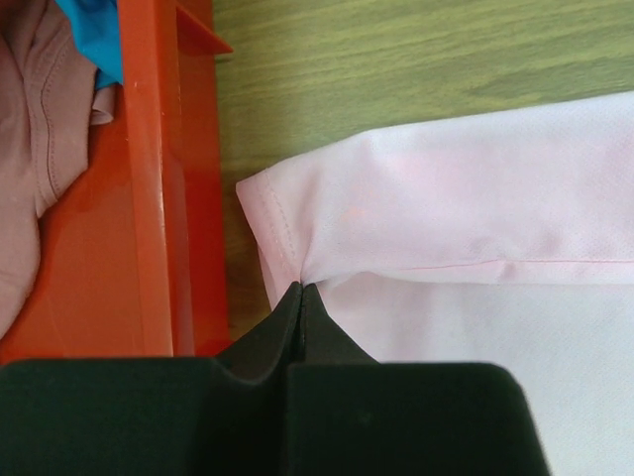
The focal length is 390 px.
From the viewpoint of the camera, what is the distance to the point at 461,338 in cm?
18.9

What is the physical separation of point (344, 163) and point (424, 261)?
5.9 cm

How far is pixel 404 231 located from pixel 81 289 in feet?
0.626

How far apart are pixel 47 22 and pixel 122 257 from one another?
4.77 inches

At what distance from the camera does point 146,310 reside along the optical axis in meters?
0.130

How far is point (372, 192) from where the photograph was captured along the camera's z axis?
17.8 cm

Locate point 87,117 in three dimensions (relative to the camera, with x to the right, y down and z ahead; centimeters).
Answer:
(-12.0, -6.5, 19.9)

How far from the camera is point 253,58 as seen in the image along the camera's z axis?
7.55 inches

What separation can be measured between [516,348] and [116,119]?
236mm

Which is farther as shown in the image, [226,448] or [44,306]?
[44,306]

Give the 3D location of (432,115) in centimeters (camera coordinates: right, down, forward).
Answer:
(5.2, -5.8, 17.7)

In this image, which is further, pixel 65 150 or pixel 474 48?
pixel 65 150

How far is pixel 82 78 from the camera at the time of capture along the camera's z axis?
19.2 centimetres

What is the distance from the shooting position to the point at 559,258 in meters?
0.171

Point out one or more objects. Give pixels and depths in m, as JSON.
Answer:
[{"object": "pinched hem", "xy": [288, 253], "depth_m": 0.192}]

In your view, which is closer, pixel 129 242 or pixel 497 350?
pixel 497 350

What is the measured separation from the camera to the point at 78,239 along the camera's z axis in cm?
22.4

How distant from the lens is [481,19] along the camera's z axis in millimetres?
168
